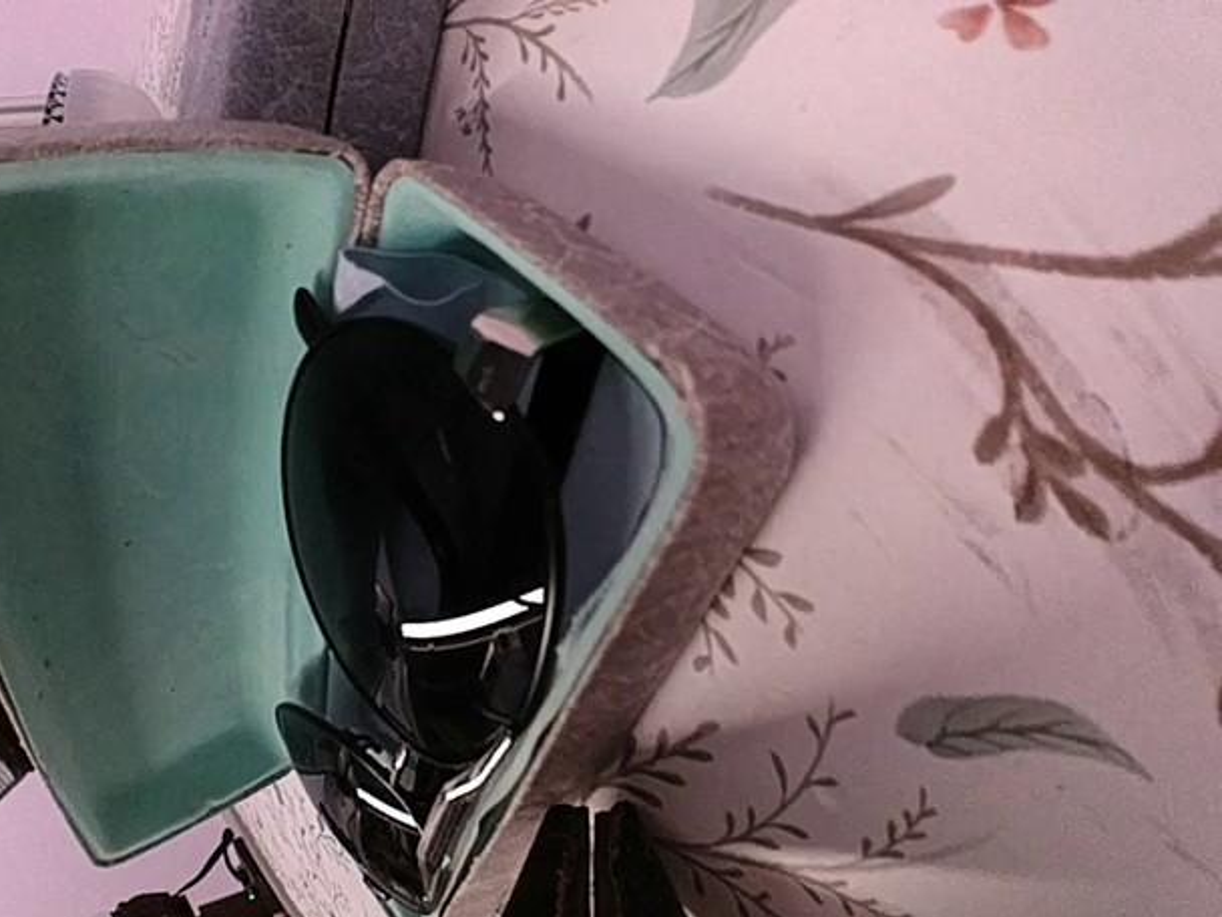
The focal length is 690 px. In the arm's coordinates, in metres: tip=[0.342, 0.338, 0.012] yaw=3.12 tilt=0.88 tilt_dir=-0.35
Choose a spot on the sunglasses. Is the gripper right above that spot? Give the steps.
Sunglasses: at (427, 543)
Where the gripper would land: (611, 818)
Error right in the picture ≈ -0.007 m
Error up in the picture ≈ 0.048 m
Picture right, in the arm's axes = (cos(yaw), sin(yaw)) = (cos(3.12), sin(3.12)) = (-1.000, 0.022)
Picture up, in the arm's axes = (-sin(yaw), cos(yaw)) = (-0.022, -1.000)
Move = error right × picture right + error up × picture up = -0.007 × (-1.000, 0.022) + 0.048 × (-0.022, -1.000) = (0.006, -0.048) m
Goal = tip + move = (0.342, 0.338) + (0.006, -0.048) = (0.348, 0.290) m
Length of the move = √(0.006² + (-0.048)²) = 0.048 m
Lined up (within 0.02 m)? 0.048 ≥ 0.02, so no
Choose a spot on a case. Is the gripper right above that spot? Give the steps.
Case: at (710, 503)
Where the gripper would land: (611, 818)
Error right in the picture ≈ 0.026 m
Error up in the picture ≈ 0.056 m
Picture right, in the arm's axes = (cos(yaw), sin(yaw)) = (cos(3.12), sin(3.12)) = (-1.000, 0.022)
Picture up, in the arm's axes = (-sin(yaw), cos(yaw)) = (-0.022, -1.000)
Move = error right × picture right + error up × picture up = 0.026 × (-1.000, 0.022) + 0.056 × (-0.022, -1.000) = (-0.027, -0.055) m
Goal = tip + move = (0.342, 0.338) + (-0.027, -0.055) = (0.315, 0.283) m
Length of the move = √((-0.027)² + (-0.055)²) = 0.061 m
Lined up (within 0.02 m)? 0.061 ≥ 0.02, so no
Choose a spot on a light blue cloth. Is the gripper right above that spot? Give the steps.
Light blue cloth: at (406, 280)
Where the gripper would land: (611, 818)
Error right in the picture ≈ -0.010 m
Error up in the picture ≈ 0.078 m
Picture right, in the arm's axes = (cos(yaw), sin(yaw)) = (cos(3.12), sin(3.12)) = (-1.000, 0.022)
Picture up, in the arm's axes = (-sin(yaw), cos(yaw)) = (-0.022, -1.000)
Move = error right × picture right + error up × picture up = -0.010 × (-1.000, 0.022) + 0.078 × (-0.022, -1.000) = (0.008, -0.078) m
Goal = tip + move = (0.342, 0.338) + (0.008, -0.078) = (0.350, 0.260) m
Length of the move = √(0.008² + (-0.078)²) = 0.078 m
Lined up (within 0.02 m)? 0.078 ≥ 0.02, so no
